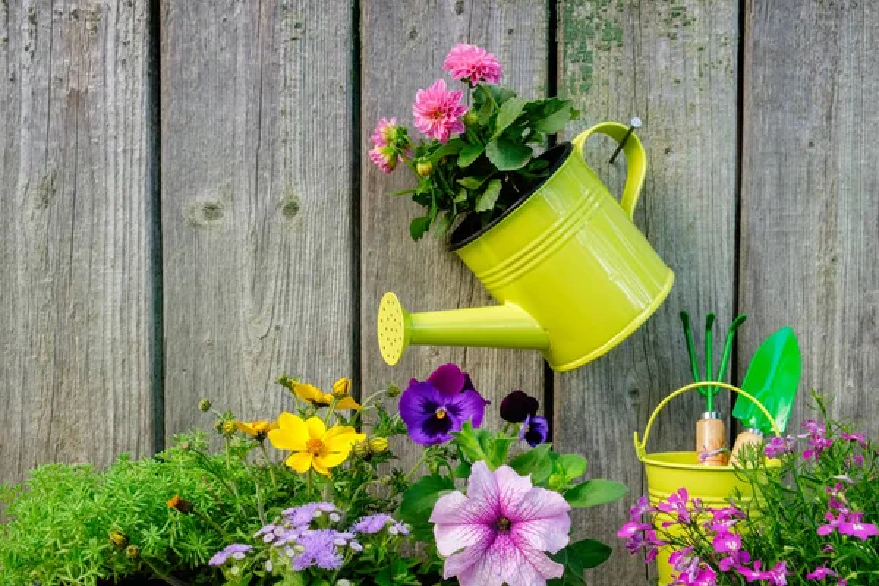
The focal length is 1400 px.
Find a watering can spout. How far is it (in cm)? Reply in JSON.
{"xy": [456, 328], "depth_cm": 102.4}
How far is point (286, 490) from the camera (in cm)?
102.2
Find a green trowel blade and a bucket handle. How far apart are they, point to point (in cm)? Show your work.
Green trowel blade: at (771, 381), depth ≈ 104.3 cm
Bucket handle: at (690, 388), depth ≈ 110.1 cm
Difference in the image plane ≈ 5.1 cm
Depth difference = 110.1 − 104.3 = 5.8 cm
Straight-line distance = √(difference in the image plane² + depth difference²) = √(5.1² + 5.8²) = 7.7 cm
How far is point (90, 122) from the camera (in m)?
1.133
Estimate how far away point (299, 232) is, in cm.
112.7
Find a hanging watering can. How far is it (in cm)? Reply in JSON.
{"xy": [551, 268], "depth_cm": 102.3}
